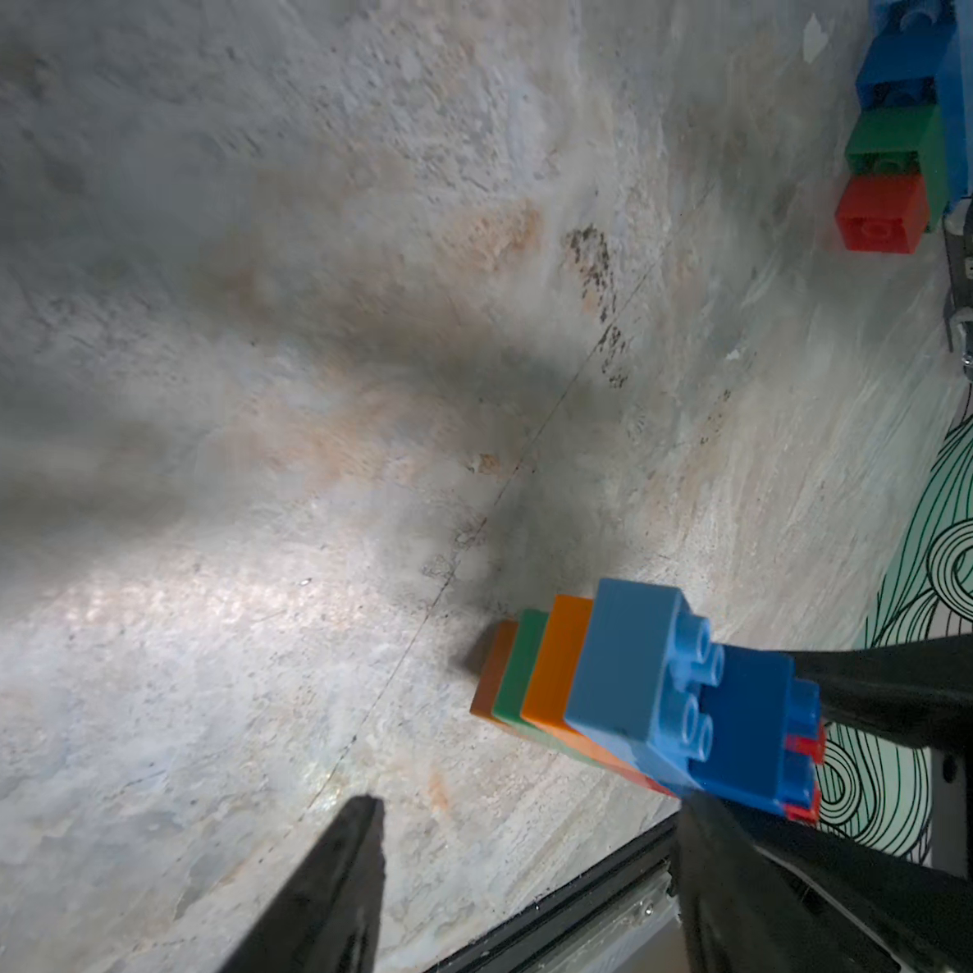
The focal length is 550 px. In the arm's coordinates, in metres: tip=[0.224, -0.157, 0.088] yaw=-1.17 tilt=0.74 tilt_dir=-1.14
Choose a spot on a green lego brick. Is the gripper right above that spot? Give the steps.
Green lego brick: pixel (897, 138)
Spot straight below the gripper: (328, 599)
Offset right in the image: about 0.270 m
Offset up in the image: about 0.116 m
Image right, in the arm's axes = (cos(yaw), sin(yaw)) = (cos(-1.17), sin(-1.17)) = (0.390, -0.921)
Image up, in the arm's axes = (-sin(yaw), cos(yaw)) = (0.921, 0.390)
Move = offset right * image right + offset up * image up = 0.270 * (0.390, -0.921) + 0.116 * (0.921, 0.390) = (0.212, -0.203) m
Target = tip + move = (0.224, -0.157) + (0.212, -0.203) = (0.436, -0.360) m
Distance to move = sqrt(0.212^2 + (-0.203)^2) = 0.294 m
Lined up (within 0.02 m)? 0.294 >= 0.02, so no
